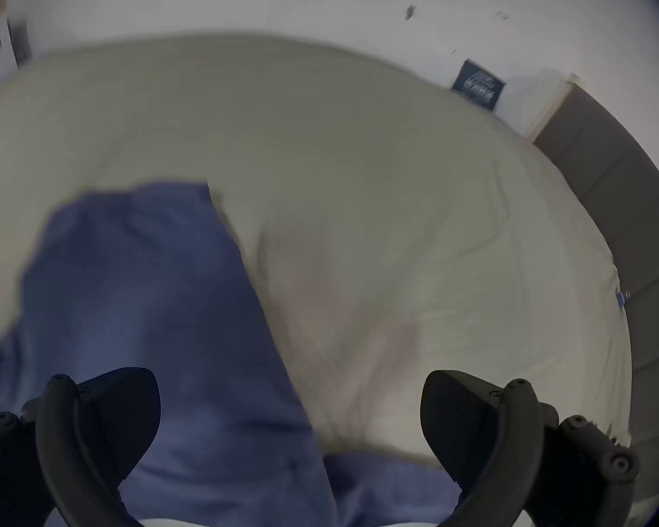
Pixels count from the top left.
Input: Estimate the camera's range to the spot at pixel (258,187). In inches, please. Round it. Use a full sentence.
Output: The spot at pixel (258,187) appears at a camera distance of 7 in.
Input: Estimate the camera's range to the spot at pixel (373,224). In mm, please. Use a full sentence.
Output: The range from the camera to the spot at pixel (373,224) is 177 mm.
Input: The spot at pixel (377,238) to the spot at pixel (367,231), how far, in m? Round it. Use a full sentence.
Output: Measured in 3D, the distance from the spot at pixel (377,238) to the spot at pixel (367,231) is 0.01 m.
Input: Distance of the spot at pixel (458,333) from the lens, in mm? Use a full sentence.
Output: The spot at pixel (458,333) appears at a camera distance of 162 mm.
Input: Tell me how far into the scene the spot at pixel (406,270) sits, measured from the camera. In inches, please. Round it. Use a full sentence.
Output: From the viewpoint of this photo, the spot at pixel (406,270) is 7 in away.
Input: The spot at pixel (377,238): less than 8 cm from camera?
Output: no
